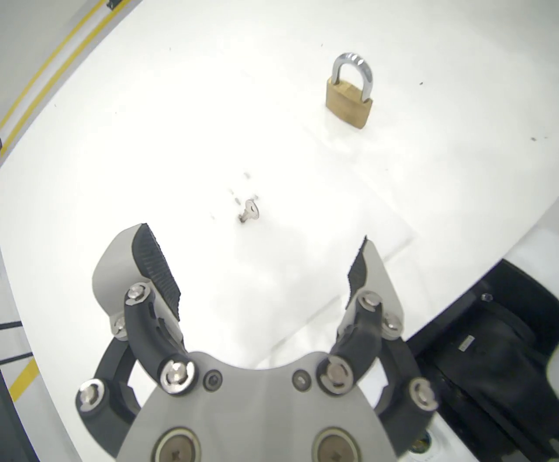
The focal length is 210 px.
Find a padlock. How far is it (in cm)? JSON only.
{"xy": [350, 103], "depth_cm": 18.1}
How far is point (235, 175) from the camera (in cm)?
22.3
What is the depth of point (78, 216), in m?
0.27
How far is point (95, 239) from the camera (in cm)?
26.0
